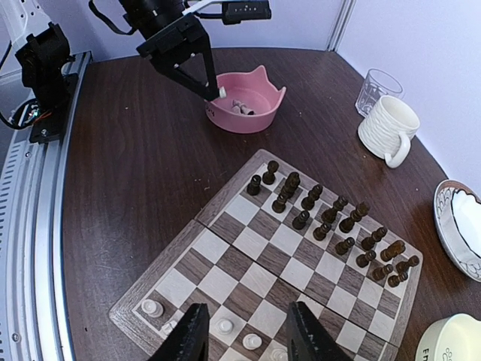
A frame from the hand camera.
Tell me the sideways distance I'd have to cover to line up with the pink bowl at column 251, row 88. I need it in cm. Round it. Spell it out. one centimetre to the right
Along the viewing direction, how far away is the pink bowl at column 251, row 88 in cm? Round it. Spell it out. forty-six centimetres
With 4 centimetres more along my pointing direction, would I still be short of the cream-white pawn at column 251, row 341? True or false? true
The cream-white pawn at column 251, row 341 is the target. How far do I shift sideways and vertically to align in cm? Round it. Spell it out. zero centimetres to the right, fourteen centimetres down
